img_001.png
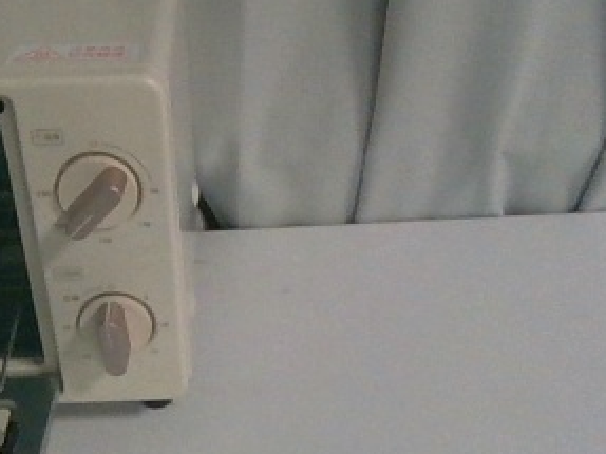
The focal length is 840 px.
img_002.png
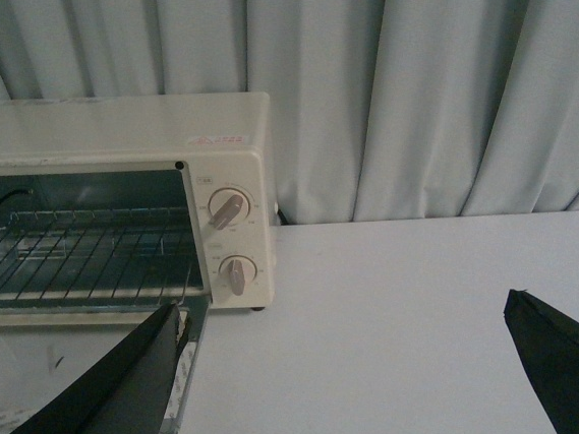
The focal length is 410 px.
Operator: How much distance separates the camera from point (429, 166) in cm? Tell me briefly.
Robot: Depth: 55.8 cm.
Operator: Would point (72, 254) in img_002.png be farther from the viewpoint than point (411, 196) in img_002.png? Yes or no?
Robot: No
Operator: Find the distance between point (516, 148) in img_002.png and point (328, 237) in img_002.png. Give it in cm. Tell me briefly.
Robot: Estimated: 28.2 cm.
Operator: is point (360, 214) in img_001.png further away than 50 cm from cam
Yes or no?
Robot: Yes
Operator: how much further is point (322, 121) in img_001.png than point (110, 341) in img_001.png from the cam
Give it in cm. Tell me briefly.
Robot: Just about 19.0 cm.
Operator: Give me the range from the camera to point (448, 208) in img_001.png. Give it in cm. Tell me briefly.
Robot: Somewhere near 63.1 cm.
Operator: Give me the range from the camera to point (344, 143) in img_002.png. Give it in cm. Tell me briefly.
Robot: Close to 55.0 cm.
